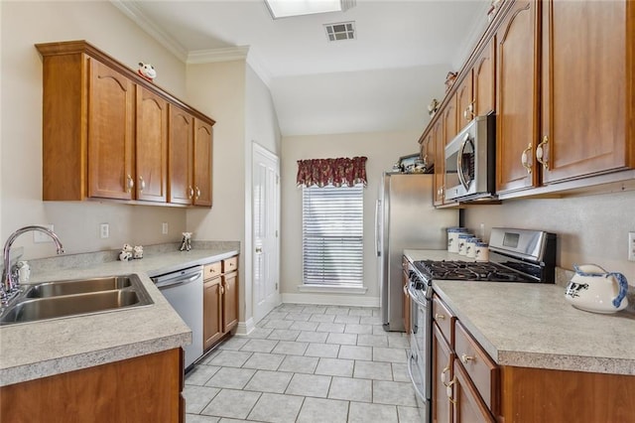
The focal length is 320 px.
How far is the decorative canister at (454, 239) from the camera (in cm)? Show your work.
Endpoints: (457, 227), (457, 252)
True size ~ 25.8 cm
Apparent size = 252 - 227 = 25 px
Depth = focal length * true size / apparent size = 320 * 25.8 / 25 = 330.2 cm
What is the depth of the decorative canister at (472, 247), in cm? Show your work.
Endpoints: (474, 237), (468, 257)
True size ~ 18.0 cm
Apparent size = sqrt((474 - 468)**2 + (257 - 237)**2) = 21 px
Depth = focal length * true size / apparent size = 320 * 18.0 / 21 = 274.3 cm
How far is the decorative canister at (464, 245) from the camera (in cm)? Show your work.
Endpoints: (469, 233), (459, 254)
True size ~ 21.2 cm
Apparent size = sqrt((469 - 459)**2 + (254 - 233)**2) = 23 px
Depth = focal length * true size / apparent size = 320 * 21.2 / 23 = 295.0 cm
